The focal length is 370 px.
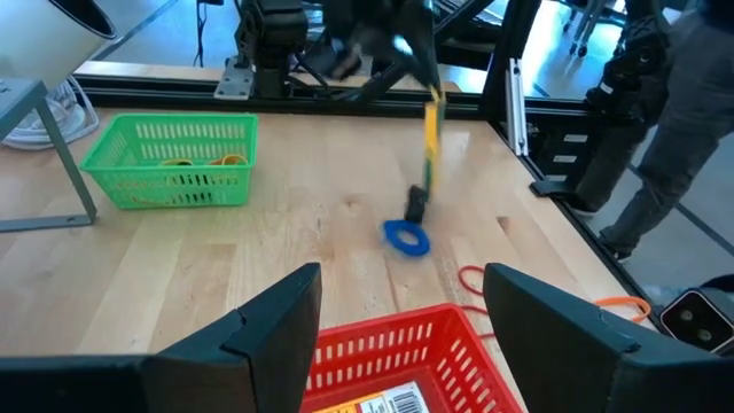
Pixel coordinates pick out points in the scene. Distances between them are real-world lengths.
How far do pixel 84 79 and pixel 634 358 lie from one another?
72.7 cm

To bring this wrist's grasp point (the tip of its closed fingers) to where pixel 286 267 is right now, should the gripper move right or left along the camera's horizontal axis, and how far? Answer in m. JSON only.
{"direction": "left", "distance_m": 0.086}

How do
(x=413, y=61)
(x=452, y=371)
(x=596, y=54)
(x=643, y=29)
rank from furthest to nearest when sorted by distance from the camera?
(x=596, y=54), (x=643, y=29), (x=413, y=61), (x=452, y=371)

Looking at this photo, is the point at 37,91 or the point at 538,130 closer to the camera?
the point at 37,91

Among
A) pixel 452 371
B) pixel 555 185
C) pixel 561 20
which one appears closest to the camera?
pixel 452 371

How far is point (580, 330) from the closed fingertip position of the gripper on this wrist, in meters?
0.05

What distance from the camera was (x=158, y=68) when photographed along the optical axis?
0.66m

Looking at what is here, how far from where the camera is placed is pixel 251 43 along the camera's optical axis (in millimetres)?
520

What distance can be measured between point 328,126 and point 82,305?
37.4cm

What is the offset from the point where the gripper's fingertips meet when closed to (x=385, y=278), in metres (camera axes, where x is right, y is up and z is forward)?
(0.004, -0.043, 0.231)

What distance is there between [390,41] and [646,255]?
1.82 m

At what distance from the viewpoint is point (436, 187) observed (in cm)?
46.3

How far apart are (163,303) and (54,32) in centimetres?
30.3

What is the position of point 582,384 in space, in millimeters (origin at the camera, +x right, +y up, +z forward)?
(38, -31, 65)

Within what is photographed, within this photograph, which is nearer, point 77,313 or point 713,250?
point 77,313

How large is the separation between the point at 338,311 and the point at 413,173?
0.766 feet

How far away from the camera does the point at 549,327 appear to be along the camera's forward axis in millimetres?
74

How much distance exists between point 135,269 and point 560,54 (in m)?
4.46

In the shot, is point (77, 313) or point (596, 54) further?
point (596, 54)

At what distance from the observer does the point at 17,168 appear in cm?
40.7

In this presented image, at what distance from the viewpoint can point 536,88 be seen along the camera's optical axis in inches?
124.49

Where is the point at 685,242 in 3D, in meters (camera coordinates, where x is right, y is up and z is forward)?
(1.494, -0.153, 1.743)

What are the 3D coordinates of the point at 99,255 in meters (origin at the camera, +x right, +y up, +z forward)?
(-0.240, -0.040, 0.326)

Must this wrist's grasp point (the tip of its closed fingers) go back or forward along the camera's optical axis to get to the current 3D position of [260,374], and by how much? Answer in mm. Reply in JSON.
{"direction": "back", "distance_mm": 47}

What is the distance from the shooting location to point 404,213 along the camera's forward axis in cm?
41.1

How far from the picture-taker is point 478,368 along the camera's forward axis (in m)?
0.23

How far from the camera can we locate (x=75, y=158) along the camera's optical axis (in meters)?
0.43
